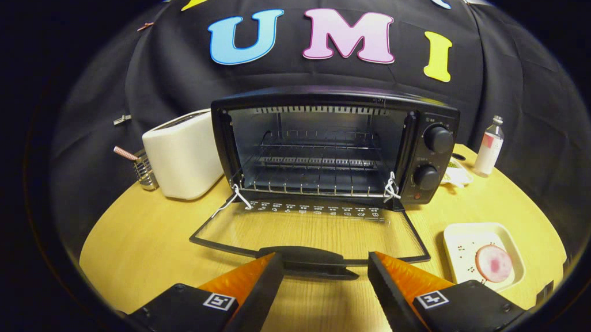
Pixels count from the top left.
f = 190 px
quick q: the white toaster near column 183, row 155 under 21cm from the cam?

nope

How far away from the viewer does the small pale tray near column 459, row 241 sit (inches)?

6.8in

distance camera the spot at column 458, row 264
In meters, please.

0.141m

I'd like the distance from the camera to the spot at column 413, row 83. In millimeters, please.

596mm

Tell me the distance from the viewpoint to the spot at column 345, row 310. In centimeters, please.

13.1cm

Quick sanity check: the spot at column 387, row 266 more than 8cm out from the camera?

yep

